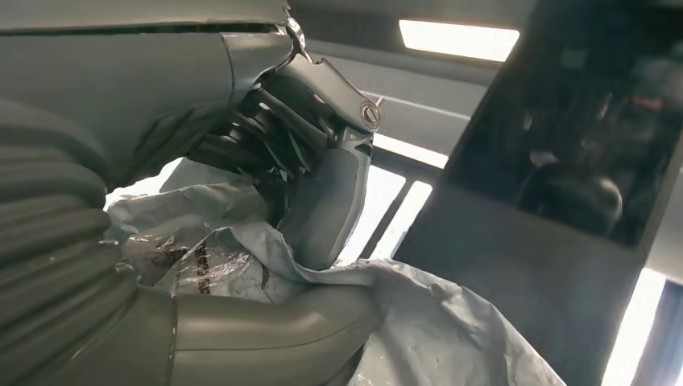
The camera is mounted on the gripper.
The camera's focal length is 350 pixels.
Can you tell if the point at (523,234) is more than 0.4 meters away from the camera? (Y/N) N
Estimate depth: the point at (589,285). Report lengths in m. In this image, the depth of the point at (589,285) is roughly 0.199 meters.
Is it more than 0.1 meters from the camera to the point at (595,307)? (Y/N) Y
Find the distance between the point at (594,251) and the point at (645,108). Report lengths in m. The vector from the point at (594,251) to the point at (645,108) has a length of 0.114 meters.
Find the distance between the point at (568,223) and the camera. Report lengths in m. From where the picture was taken, the point at (568,223) is about 0.220 meters away.
